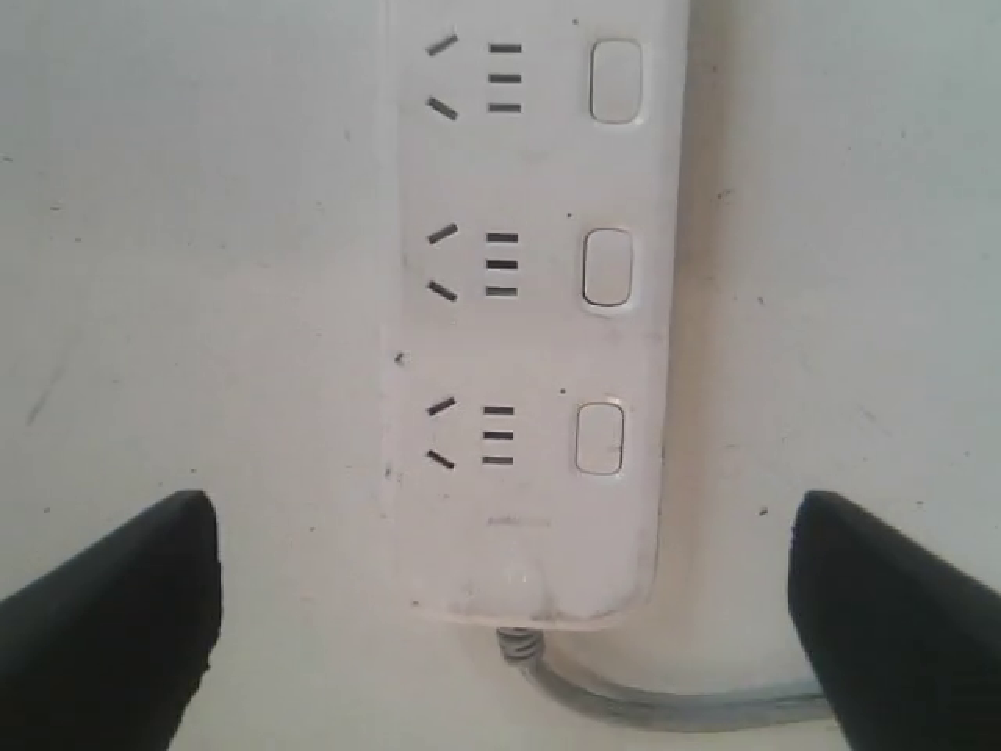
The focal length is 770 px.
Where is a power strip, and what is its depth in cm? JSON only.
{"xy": [532, 518], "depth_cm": 18.7}
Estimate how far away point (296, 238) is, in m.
0.213
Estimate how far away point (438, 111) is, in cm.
17.8
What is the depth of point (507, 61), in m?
0.175
